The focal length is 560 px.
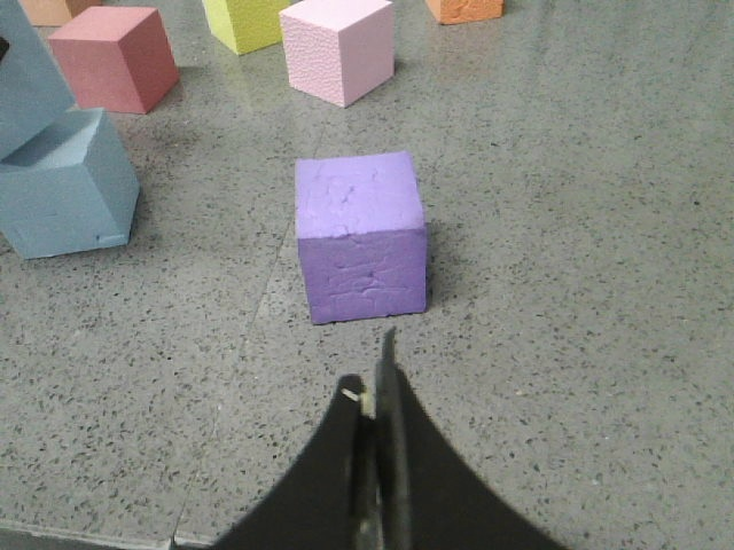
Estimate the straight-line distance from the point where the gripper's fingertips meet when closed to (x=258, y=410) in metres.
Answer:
0.150

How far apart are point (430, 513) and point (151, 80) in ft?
1.494

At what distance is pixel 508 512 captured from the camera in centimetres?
6.8

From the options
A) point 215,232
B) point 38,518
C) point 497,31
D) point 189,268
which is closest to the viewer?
point 38,518

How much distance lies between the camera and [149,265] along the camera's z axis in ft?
1.070

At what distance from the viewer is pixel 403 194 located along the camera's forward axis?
26.2 cm

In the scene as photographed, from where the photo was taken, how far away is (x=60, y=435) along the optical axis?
0.827 feet

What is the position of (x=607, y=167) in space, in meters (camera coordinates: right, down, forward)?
(0.155, -0.060, 0.361)

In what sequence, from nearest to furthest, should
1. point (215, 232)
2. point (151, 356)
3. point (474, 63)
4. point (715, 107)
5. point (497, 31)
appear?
point (151, 356) → point (215, 232) → point (715, 107) → point (474, 63) → point (497, 31)

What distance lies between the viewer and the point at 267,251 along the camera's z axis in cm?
32.7

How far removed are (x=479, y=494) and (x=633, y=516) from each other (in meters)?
0.176

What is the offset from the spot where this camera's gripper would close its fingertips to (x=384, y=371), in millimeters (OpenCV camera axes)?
(1, -9, 0)

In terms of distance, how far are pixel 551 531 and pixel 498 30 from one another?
0.438 metres

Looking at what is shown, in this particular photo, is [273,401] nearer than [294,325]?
Yes

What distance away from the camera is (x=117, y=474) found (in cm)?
23.7

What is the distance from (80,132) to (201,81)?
184 mm

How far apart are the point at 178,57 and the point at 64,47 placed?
0.113 meters

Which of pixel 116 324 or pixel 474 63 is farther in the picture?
pixel 474 63

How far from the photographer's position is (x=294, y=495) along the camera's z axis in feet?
0.239

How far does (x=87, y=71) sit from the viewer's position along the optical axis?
0.433 m

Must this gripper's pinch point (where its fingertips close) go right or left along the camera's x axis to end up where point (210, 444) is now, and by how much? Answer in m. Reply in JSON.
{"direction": "left", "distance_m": 0.069}

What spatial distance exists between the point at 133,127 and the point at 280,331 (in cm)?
24.5

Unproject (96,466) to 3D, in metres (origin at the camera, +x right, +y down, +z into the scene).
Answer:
(-0.112, 0.087, 0.240)

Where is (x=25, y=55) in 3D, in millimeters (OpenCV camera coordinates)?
(-167, -102, 282)

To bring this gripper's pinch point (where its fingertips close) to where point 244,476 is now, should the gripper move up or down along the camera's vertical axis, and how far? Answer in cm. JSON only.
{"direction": "down", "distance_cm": 5.6}

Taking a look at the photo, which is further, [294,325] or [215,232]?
[215,232]

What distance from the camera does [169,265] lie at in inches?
12.79
